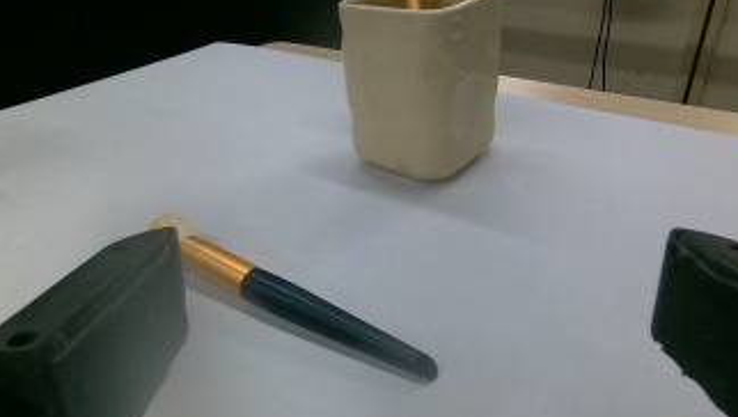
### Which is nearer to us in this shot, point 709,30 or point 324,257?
Point 324,257.

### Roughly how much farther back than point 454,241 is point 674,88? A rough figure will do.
105 cm.

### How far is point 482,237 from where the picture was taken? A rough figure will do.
27 cm.

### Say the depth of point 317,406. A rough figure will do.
19 cm.

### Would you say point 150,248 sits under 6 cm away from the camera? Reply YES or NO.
NO.

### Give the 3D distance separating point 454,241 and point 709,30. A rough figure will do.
131 cm.

